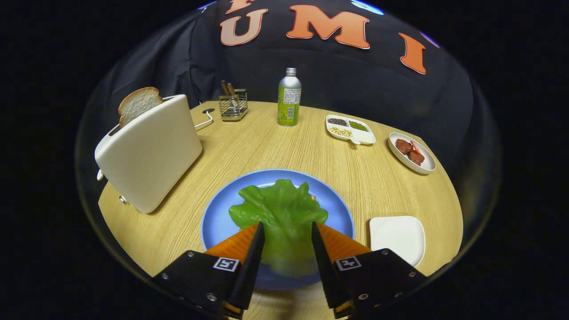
(1) Which is the more faraway one, the round pale-wood bench at (248, 147) or the round blue plate at (214, 222)? Return JSON.
Solution: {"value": "round pale-wood bench"}
(2) Could you estimate how far the point at (387, 137) is from the camera, in centimeters? A rough figure will do. Return JSON.
Solution: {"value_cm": 45}
(3) Let me know the depth of the crinkled green lettuce leaf at (279, 213). Measure in centimeters. A rough figure will do. Return JSON.
Solution: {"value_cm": 17}
(4) Distance from camera: which is greater, the square white tray at (398, 238) or the green metal bottle at (289, 99)? Return JSON.
Solution: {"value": "green metal bottle"}
(5) Find the distance between the point at (309, 138) and the camera. Measure in centimeters. A rough figure will do. Return JSON.
Solution: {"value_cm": 38}
